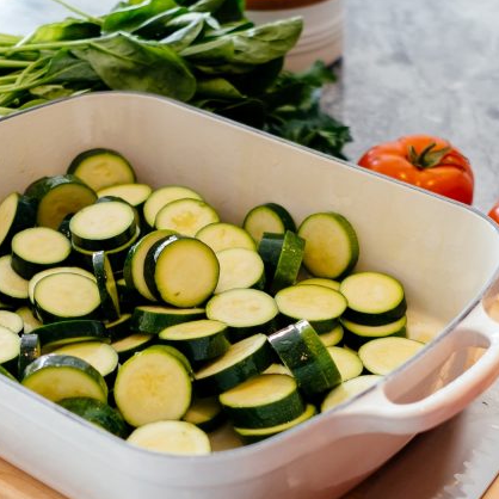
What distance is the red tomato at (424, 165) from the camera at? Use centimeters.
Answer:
Roughly 119.6 centimetres from the viewpoint.
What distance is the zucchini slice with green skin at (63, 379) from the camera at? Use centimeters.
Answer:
Roughly 89.2 centimetres from the viewpoint.
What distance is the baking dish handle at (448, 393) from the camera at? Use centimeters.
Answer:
Roughly 80.9 centimetres from the viewpoint.
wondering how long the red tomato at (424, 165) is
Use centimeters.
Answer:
Around 7.3 centimetres long.
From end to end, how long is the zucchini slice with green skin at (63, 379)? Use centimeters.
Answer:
around 4.2 centimetres
